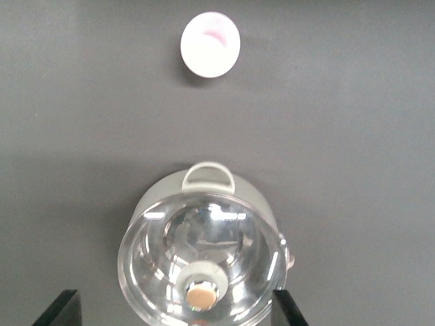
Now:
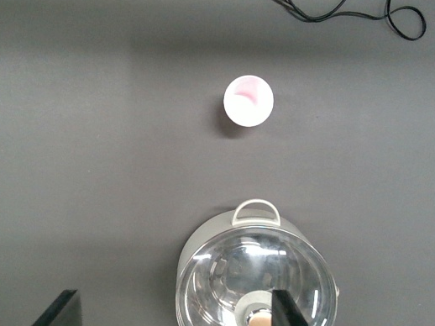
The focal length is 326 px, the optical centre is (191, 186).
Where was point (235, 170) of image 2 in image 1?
[198, 123]
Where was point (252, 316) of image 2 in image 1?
[192, 287]
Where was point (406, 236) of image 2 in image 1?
[375, 206]
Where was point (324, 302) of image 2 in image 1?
[274, 273]
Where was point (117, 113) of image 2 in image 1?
[66, 49]
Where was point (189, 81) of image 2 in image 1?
[149, 13]
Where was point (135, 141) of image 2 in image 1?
[87, 84]
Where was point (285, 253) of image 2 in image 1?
[242, 217]
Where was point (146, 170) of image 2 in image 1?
[99, 117]
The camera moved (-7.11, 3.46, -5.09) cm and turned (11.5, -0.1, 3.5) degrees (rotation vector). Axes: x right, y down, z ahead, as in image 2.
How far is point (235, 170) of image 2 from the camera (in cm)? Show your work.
Same point in image 1: (198, 123)
Lens distortion: small
Without the rotation = (198, 123) rotated by (-11.5, 0.1, -3.5) degrees = (197, 189)
Parallax in x = 197 − 235 = -38 px
Pixels from centre = 197 − 191 = 6 px
Depth = (focal length × move right − pixels from centre × move ahead) ÷ parallax = (326 × (-7.11) − 6 × (-5.09)) ÷ (-38) = (-2317.86 − (-30.54)) ÷ (-38) = -2287.32 ÷ (-38) = 60.2 cm
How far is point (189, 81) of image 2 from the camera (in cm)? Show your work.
Same point in image 1: (149, 13)
Lens distortion: small
Without the rotation = (149, 13) rotated by (-11.5, 0.1, -3.5) degrees = (145, 92)
Parallax in x = 145 − 189 = -44 px
Pixels from centre = 145 − 191 = -46 px
Depth = (focal length × move right − pixels from centre × move ahead) ÷ parallax = (326 × (-7.11) − (-46) × (-5.09)) ÷ (-44) = (-2317.86 − 234.14) ÷ (-44) = -2552 ÷ (-44) = 58.0 cm
